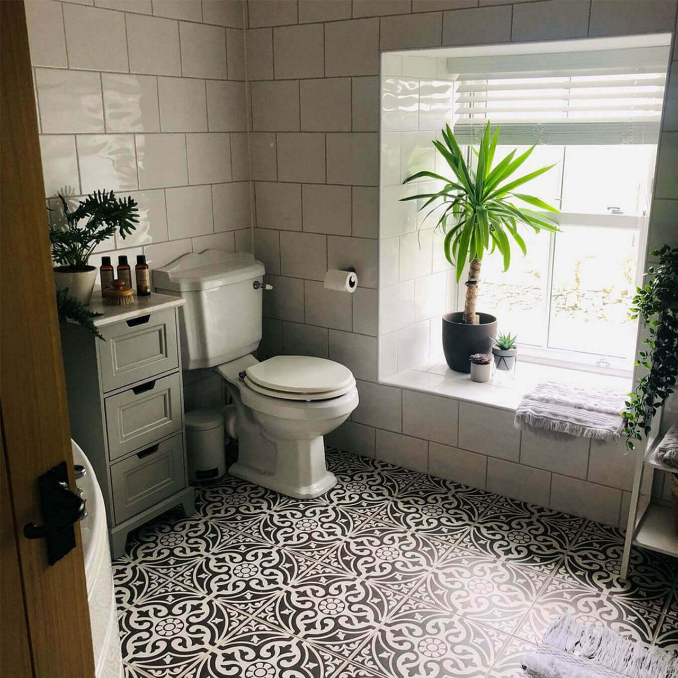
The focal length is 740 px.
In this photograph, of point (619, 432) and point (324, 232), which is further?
point (324, 232)

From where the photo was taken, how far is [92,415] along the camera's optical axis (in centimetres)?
251

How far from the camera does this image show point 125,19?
2.79 m

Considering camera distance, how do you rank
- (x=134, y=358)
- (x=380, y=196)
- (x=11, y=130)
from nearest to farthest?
(x=11, y=130) → (x=134, y=358) → (x=380, y=196)

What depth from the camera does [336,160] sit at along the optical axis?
316 cm

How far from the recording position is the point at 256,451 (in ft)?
10.4

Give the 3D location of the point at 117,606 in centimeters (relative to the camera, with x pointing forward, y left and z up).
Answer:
(236, 71, -85)

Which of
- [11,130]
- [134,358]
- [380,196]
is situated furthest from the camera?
[380,196]

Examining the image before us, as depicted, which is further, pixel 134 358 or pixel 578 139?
pixel 578 139

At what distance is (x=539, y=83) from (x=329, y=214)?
1.05m

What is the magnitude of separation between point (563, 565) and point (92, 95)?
2.38 metres

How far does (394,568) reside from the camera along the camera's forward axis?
2561 mm

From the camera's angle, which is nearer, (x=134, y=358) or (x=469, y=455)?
(x=134, y=358)

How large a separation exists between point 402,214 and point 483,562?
4.93ft

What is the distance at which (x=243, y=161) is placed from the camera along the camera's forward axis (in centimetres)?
341

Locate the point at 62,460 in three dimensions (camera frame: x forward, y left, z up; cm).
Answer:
(104, 39, -17)

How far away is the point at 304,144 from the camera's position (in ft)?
10.6

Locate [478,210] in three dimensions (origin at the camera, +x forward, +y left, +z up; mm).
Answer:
(3074, -579, 537)

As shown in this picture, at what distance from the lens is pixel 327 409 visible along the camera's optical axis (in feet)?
9.38

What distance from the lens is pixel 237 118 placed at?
3342 mm

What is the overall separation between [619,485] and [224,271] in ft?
5.77

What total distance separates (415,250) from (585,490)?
1.27m

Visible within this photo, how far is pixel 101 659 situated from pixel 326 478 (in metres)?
1.76
